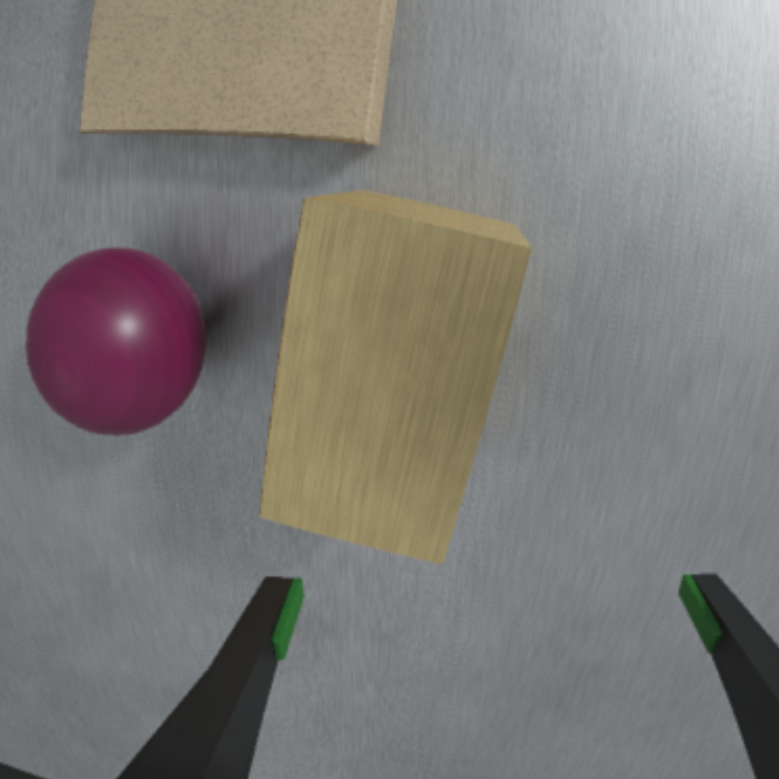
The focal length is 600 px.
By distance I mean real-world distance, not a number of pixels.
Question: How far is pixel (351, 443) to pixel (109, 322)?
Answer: 7 cm

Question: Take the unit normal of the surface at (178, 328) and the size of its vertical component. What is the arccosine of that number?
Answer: 77°

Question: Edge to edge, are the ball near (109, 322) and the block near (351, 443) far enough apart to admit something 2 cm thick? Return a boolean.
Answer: True

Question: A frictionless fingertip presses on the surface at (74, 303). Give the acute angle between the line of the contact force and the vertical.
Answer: 37°

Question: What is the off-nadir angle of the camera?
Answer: 22°

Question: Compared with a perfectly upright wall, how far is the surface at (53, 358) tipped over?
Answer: 82°

